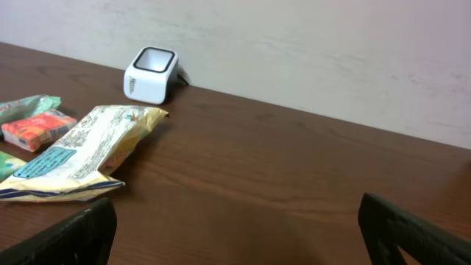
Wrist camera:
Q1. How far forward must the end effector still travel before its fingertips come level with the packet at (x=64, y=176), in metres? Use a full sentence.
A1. Looking down the gripper's axis, the fingertips are behind the packet at (x=64, y=176) by 0.131 m.

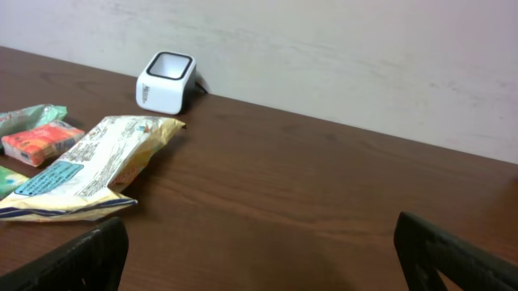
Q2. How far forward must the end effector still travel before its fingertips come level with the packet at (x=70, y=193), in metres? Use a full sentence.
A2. Looking down the gripper's axis, the fingertips are behind the packet at (x=70, y=193) by 0.131 m.

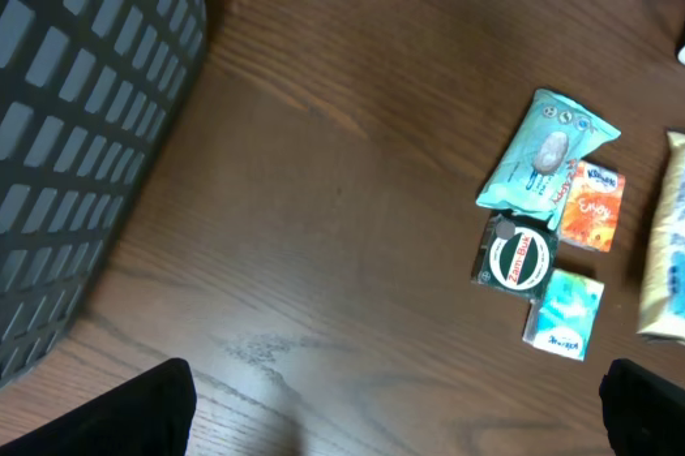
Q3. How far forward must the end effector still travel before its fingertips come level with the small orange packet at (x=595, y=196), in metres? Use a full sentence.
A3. Looking down the gripper's axis, the fingertips are behind the small orange packet at (x=595, y=196) by 0.287 m.

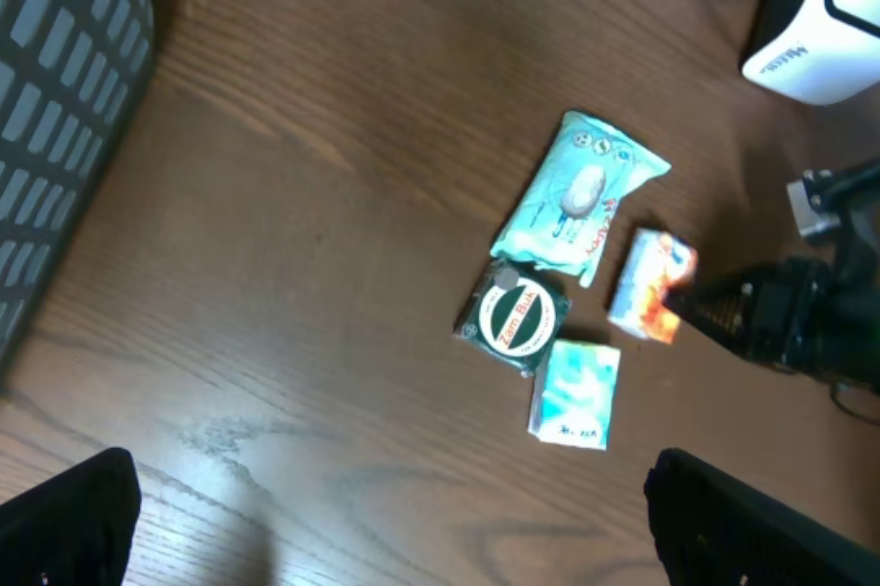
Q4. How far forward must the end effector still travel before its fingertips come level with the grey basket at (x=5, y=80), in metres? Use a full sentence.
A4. Looking down the gripper's axis, the fingertips are behind the grey basket at (x=5, y=80) by 0.158 m.

